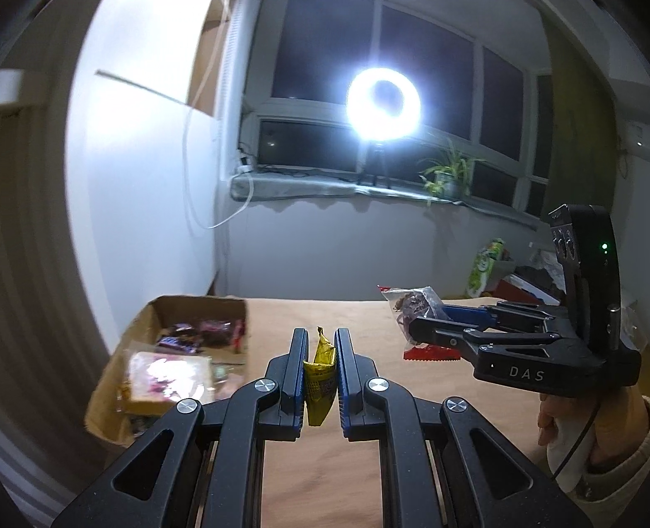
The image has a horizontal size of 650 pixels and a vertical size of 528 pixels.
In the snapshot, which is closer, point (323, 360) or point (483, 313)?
point (323, 360)

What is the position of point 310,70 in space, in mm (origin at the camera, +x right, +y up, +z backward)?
(-82, 1201, -1237)

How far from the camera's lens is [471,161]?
1578 millimetres

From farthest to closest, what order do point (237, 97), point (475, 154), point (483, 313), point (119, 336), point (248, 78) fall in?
point (475, 154)
point (248, 78)
point (237, 97)
point (119, 336)
point (483, 313)

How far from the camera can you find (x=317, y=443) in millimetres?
229

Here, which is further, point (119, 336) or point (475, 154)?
point (475, 154)

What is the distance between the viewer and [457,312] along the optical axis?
187 millimetres

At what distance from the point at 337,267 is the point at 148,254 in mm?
684

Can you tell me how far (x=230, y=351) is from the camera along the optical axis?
0.338 metres

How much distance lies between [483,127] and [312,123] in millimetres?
1344

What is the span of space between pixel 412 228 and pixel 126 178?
91.0 cm

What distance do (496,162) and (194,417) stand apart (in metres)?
2.323

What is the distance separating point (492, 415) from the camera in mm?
258

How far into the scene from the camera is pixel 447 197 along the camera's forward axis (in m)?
0.895

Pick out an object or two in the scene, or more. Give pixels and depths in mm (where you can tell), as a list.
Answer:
- yellow packet (319, 373): 93 mm
- potted plant (445, 177): 846 mm
- pink-and-white pack (168, 373): 224 mm
- ring light (383, 104)
- open cardboard box (119, 367): 211 mm

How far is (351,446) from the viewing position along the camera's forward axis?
22.8 centimetres

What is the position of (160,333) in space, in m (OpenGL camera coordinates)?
(-0.267, -0.111, -0.339)

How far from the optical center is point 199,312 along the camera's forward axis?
1.181ft
